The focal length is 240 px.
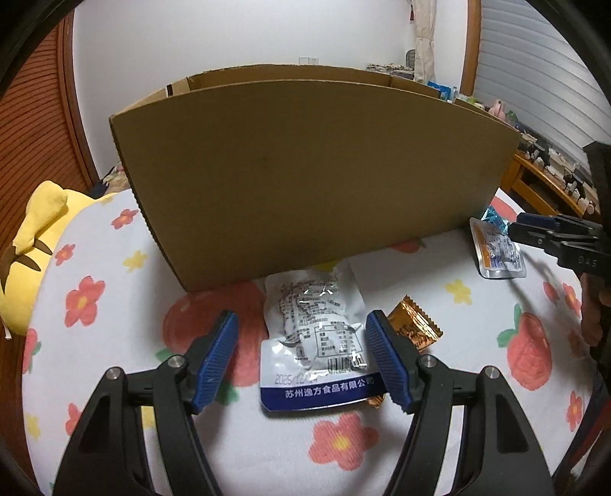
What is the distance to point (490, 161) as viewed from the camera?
0.458 ft

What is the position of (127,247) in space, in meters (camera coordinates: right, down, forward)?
(-0.165, -0.006, 0.175)

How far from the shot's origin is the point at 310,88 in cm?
7.5

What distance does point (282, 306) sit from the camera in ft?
0.435

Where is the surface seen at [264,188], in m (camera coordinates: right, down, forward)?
(-0.018, -0.030, 0.106)

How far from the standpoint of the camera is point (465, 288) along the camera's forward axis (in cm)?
15.7

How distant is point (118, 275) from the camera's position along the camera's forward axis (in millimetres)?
152

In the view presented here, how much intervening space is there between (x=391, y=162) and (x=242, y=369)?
5.53 inches

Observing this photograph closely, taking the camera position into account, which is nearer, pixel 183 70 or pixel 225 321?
pixel 225 321

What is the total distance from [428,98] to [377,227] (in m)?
0.094

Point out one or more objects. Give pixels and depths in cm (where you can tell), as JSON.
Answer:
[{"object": "cardboard box", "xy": [317, 168], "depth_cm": 10.6}, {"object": "yellow plush toy", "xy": [27, 260]}, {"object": "gold wrapper", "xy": [416, 328], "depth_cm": 11.3}]

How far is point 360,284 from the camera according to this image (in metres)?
0.159

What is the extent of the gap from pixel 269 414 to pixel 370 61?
2.369m

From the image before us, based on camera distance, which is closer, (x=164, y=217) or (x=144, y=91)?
(x=164, y=217)

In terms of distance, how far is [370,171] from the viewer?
117 millimetres

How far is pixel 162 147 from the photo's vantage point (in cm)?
7.4

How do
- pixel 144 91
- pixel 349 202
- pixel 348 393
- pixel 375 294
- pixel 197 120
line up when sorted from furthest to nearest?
pixel 144 91
pixel 375 294
pixel 349 202
pixel 348 393
pixel 197 120

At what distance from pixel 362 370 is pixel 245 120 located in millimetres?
121
